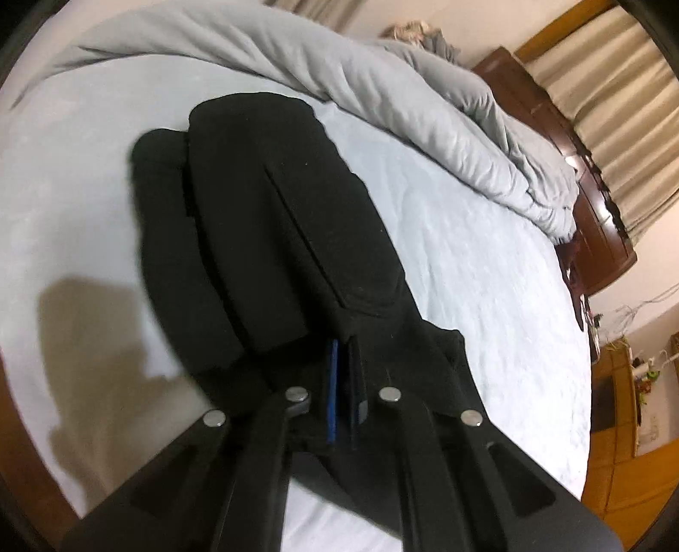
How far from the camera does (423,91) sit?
0.389 m

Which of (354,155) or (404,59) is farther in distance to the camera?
(404,59)

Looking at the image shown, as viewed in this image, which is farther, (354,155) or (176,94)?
(354,155)

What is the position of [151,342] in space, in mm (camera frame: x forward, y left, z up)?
(137, 124, -43)

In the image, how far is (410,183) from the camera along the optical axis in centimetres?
41.5

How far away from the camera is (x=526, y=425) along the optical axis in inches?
13.26

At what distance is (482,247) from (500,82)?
155.8 centimetres

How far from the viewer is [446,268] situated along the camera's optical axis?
1.193 ft

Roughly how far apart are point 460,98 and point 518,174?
31.1 centimetres

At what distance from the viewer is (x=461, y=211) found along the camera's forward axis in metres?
0.500

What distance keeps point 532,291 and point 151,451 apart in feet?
2.747

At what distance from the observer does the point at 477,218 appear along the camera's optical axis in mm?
544

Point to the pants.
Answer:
(271,221)

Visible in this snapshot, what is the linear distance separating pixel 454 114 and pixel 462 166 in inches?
4.93

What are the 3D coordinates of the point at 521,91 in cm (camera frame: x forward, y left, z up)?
(108.3, -117.4, 121.0)

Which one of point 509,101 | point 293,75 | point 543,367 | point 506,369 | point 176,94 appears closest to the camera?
point 176,94

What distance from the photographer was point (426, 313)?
0.970 feet

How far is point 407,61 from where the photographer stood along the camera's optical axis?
61.6 centimetres
